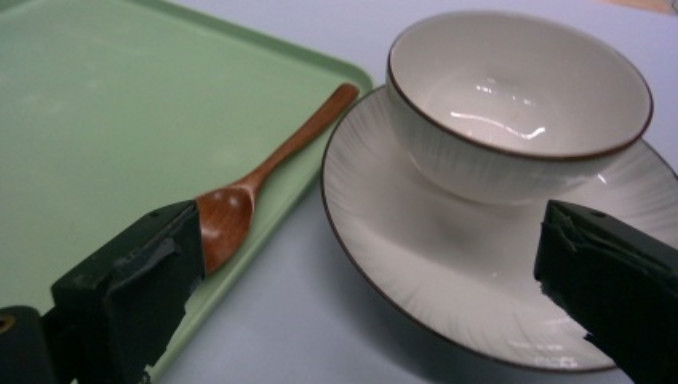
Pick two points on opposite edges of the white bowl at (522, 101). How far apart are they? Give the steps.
Real span ≈ 11.1 cm
Edges: (390, 107), (651, 107)
Span in pixels = 651 − 390 = 261 px
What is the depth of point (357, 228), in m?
0.18
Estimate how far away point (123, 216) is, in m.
0.20
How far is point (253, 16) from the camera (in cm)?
33.4
